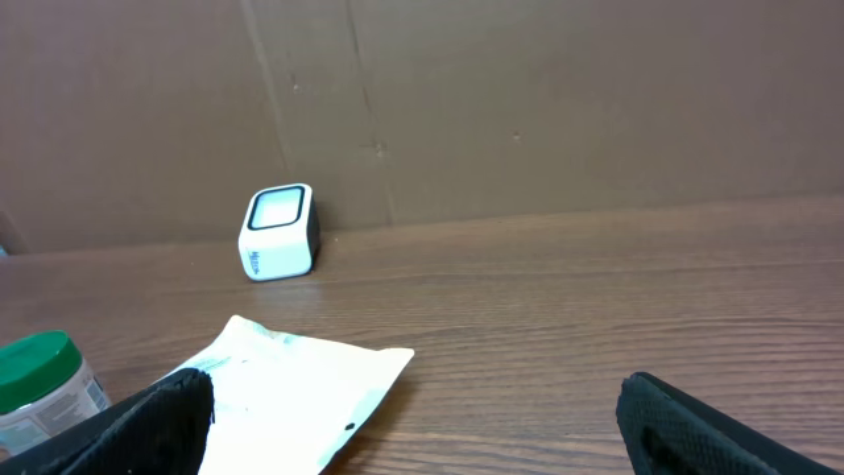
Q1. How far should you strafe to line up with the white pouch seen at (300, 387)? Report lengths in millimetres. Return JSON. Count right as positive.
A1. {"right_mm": -93}

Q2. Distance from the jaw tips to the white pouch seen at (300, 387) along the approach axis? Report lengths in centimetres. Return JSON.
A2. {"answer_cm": 18.0}

